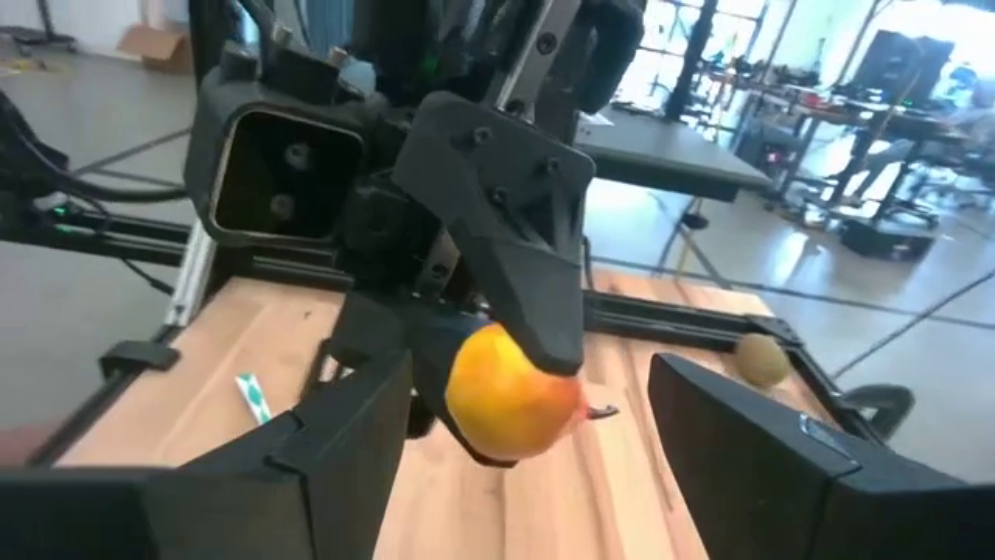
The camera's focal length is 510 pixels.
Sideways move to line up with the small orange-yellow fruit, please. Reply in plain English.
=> Maybe 0.8 cm to the left.
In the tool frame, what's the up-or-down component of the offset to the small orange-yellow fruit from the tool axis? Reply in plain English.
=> Jog 0.3 cm down.
